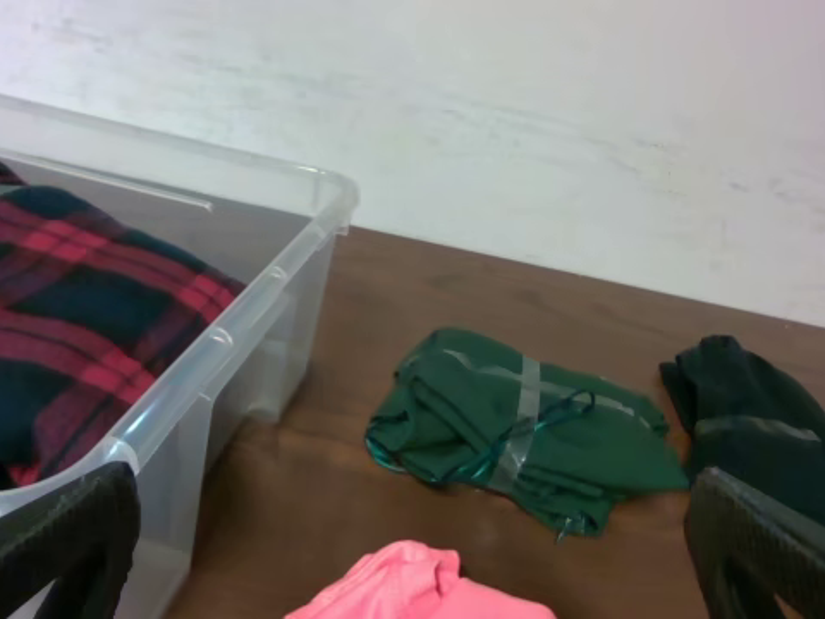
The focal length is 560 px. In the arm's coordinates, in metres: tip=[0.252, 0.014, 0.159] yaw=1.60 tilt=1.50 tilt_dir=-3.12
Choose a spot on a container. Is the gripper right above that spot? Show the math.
Container: at (250, 208)
Going straight down, the gripper lands: below the picture
Gap right in the picture ≈ -0.099 m
Gap up in the picture ≈ 0.276 m
Picture right, in the arm's axes = (cos(yaw), sin(yaw)) = (cos(1.60), sin(1.60)) = (-0.029, 1.000)
Picture up, in the arm's axes = (-sin(yaw), cos(yaw)) = (-1.000, -0.029)
Move = gap right × picture right + gap up × picture up = -0.099 × (-0.029, 1.000) + 0.276 × (-1.000, -0.029) = (-0.273, -0.107) m
New position = tip + move = (0.252, 0.014) + (-0.273, -0.107) = (-0.021, -0.093) m
Distance to move = √((-0.273)² + (-0.107)²) = 0.293 m
Lined up (within 0.02 m)? 0.293 ≥ 0.02, so no
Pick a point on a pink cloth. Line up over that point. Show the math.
Pink cloth: at (403, 583)
Going straight down, the gripper lands: below the picture
Gap right in the picture ≈ 0.014 m
Gap up in the picture ≈ 0.082 m
Picture right, in the arm's axes = (cos(yaw), sin(yaw)) = (cos(1.60), sin(1.60)) = (-0.029, 1.000)
Picture up, in the arm's axes = (-sin(yaw), cos(yaw)) = (-1.000, -0.029)
Move = gap right × picture right + gap up × picture up = 0.014 × (-0.029, 1.000) + 0.082 × (-1.000, -0.029) = (-0.082, 0.012) m
New position = tip + move = (0.252, 0.014) + (-0.082, 0.012) = (0.170, 0.026) m
Distance to move = √((-0.082)² + 0.012²) = 0.083 m
Lined up before moving (within 0.02 m)? 0.083 ≥ 0.02, so no
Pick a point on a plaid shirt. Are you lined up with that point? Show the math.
Plaid shirt: at (40, 306)
Going straight down, the gripper lands: below the picture
Gap right in the picture ≈ -0.154 m
Gap up in the picture ≈ 0.142 m
Picture right, in the arm's axes = (cos(yaw), sin(yaw)) = (cos(1.60), sin(1.60)) = (-0.029, 1.000)
Picture up, in the arm's axes = (-sin(yaw), cos(yaw)) = (-1.000, -0.029)
Move = gap right × picture right + gap up × picture up = -0.154 × (-0.029, 1.000) + 0.142 × (-1.000, -0.029) = (-0.138, -0.158) m
New position = tip + move = (0.252, 0.014) + (-0.138, -0.158) = (0.114, -0.144) m
Distance to move = √((-0.138)² + (-0.158)²) = 0.210 m
Lined up (within 0.02 m)? 0.210 ≥ 0.02, so no
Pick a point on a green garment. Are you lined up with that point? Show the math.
Green garment: at (444, 429)
Going straight down, the gripper lands: below the picture
Gap right in the picture ≈ 0.035 m
Gap up in the picture ≈ 0.177 m
Picture right, in the arm's axes = (cos(yaw), sin(yaw)) = (cos(1.60), sin(1.60)) = (-0.029, 1.000)
Picture up, in the arm's axes = (-sin(yaw), cos(yaw)) = (-1.000, -0.029)
Move = gap right × picture right + gap up × picture up = 0.035 × (-0.029, 1.000) + 0.177 × (-1.000, -0.029) = (-0.178, 0.030) m
New position = tip + move = (0.252, 0.014) + (-0.178, 0.030) = (0.074, 0.044) m
Distance to move = √((-0.178)² + 0.030²) = 0.181 m
Lined up (within 0.02 m)? 0.181 ≥ 0.02, so no
